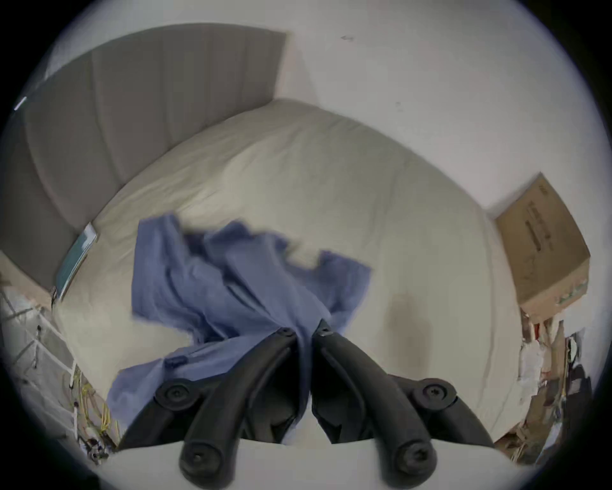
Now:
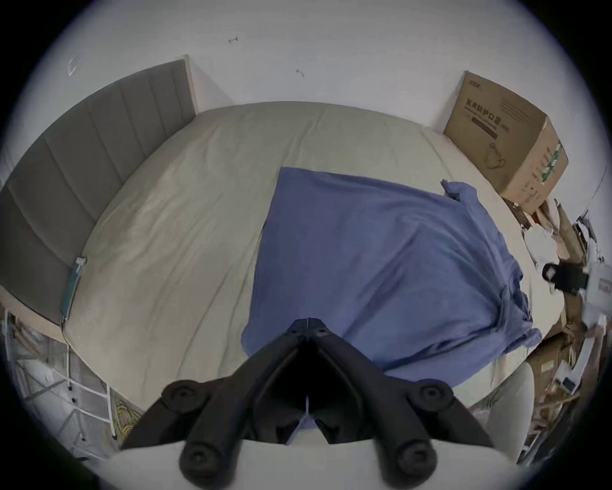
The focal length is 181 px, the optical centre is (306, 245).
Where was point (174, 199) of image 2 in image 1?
[239, 215]
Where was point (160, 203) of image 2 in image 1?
[219, 211]
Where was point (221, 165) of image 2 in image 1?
[304, 192]
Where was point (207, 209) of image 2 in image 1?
[284, 257]
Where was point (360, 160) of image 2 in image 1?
[436, 247]
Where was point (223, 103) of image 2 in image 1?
[307, 100]
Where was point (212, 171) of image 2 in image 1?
[293, 196]
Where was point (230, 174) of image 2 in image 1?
[315, 215]
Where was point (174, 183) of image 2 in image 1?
[241, 189]
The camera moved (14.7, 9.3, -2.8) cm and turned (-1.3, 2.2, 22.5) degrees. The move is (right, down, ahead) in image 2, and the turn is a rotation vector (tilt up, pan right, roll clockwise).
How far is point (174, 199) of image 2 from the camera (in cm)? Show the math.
Match in image 1: (239, 215)
Lens distortion: too large to triangulate
Depth ≈ 31.8 cm
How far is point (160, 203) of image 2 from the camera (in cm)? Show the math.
Match in image 1: (219, 211)
Lens distortion: too large to triangulate
Depth ≈ 31.2 cm
